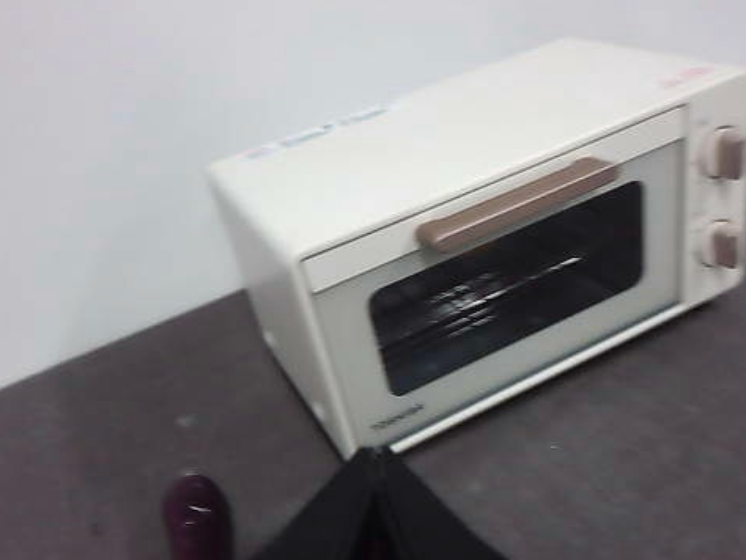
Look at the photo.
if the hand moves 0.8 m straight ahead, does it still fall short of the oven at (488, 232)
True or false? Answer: False.
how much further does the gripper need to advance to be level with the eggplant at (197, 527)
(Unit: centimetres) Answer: 30.7 cm.
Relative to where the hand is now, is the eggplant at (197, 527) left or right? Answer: Left.
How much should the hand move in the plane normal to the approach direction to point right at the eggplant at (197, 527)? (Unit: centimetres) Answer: Left 12.2 cm, down 23.0 cm.
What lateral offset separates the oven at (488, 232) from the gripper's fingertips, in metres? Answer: Right 0.068 m.
